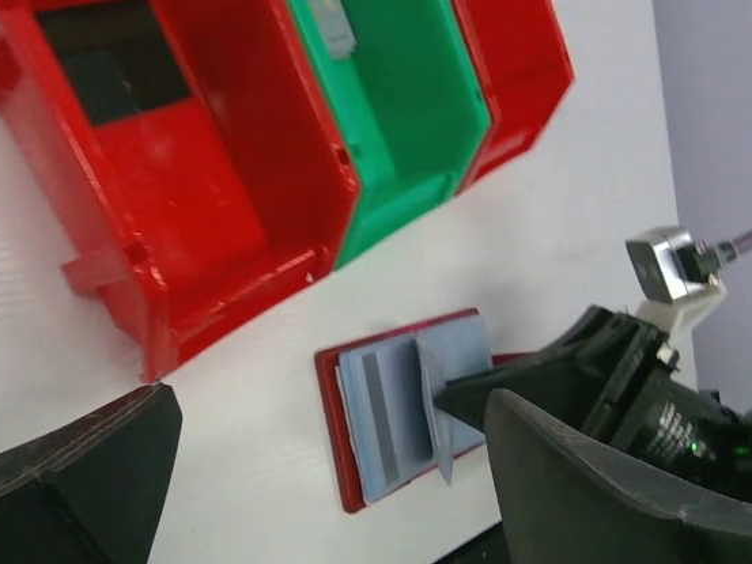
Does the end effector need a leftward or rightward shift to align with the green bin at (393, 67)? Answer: right
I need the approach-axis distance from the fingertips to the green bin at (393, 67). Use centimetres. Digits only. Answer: 28.2
